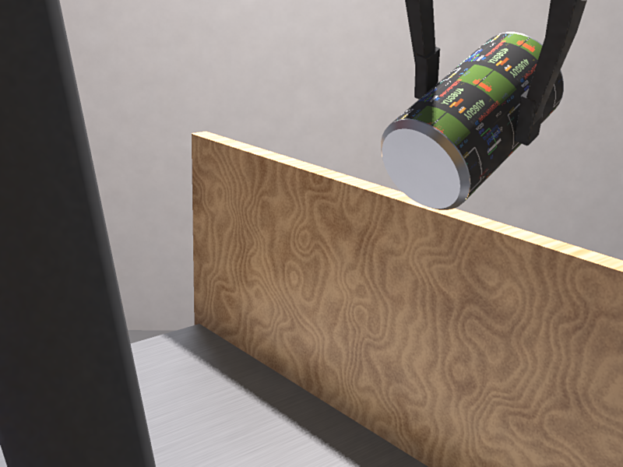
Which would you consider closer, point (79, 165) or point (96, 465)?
point (79, 165)

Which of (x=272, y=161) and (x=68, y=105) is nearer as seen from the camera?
(x=68, y=105)

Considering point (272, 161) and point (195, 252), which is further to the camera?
point (195, 252)

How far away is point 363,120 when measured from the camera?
8.947ft

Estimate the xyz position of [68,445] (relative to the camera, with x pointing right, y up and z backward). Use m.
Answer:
(-0.072, -0.063, -0.242)

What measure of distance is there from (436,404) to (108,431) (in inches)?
19.22

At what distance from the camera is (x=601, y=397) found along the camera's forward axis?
57.0 cm

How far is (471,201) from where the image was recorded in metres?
2.835

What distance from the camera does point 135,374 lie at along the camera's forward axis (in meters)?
0.260

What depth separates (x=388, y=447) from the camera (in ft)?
2.449

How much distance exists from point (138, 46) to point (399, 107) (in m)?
0.873

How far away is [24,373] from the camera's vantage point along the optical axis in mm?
229

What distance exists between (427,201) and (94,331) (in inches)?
12.42

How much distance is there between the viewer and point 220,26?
8.563 ft

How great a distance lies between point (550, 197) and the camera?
2.844m

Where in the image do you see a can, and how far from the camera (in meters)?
(464, 124), 0.483 meters

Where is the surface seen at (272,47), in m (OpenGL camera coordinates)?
(-0.124, 0.599, -2.638)

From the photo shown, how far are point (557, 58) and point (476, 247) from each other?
0.210 meters
